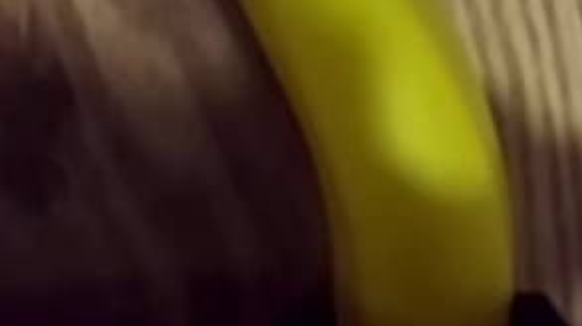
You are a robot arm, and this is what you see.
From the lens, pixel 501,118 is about 14.2 cm away.
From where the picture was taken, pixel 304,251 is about 14.8 cm away.
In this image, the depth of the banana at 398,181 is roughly 12.2 cm.
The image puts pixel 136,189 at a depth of 14.1 cm.
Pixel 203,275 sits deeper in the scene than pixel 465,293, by 2.2 cm.
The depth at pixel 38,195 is 13.9 cm.
